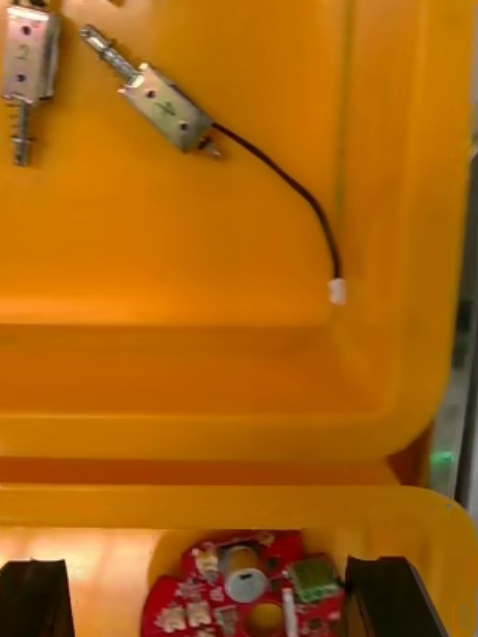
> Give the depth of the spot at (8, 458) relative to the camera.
roughly 18.6 centimetres
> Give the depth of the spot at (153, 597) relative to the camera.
roughly 26.4 centimetres
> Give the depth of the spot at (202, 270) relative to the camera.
roughly 23.3 centimetres
